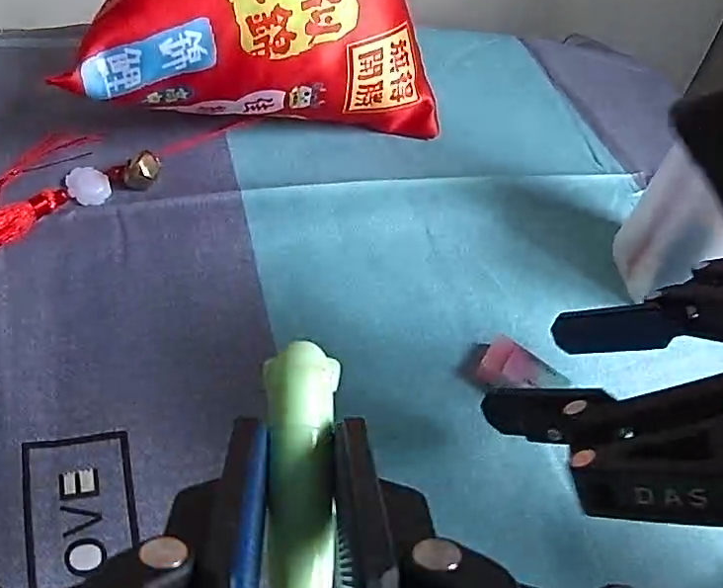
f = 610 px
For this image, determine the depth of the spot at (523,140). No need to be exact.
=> 14 in
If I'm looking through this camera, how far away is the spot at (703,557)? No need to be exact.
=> 8 in
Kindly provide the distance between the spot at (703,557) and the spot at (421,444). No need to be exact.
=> 5 in
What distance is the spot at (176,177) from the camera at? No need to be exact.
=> 11 in
